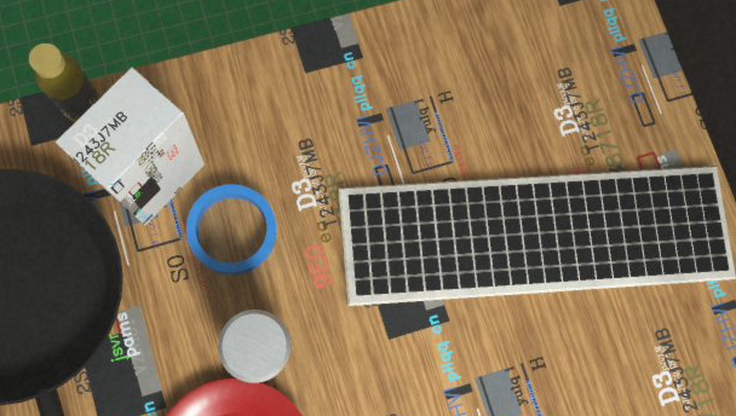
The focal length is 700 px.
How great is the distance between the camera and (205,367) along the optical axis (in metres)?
0.732

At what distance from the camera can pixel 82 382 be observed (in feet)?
2.342

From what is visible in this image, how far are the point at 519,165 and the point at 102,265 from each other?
1.574 ft

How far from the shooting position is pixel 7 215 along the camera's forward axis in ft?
2.415

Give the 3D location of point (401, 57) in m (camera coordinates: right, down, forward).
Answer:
(0.038, -0.175, 0.832)

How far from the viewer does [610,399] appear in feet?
2.551

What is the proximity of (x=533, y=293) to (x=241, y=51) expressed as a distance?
1.408ft

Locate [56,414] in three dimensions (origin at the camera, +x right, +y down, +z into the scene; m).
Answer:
(-0.305, 0.202, 0.661)

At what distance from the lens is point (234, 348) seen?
62.2 cm

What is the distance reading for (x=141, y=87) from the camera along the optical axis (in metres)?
0.611

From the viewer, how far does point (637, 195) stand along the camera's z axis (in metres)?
0.812

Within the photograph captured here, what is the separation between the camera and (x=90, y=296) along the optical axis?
729 millimetres

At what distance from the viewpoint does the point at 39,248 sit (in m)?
0.733

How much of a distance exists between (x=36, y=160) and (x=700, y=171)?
746 mm

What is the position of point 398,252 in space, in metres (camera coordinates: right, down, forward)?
(0.033, 0.048, 0.766)
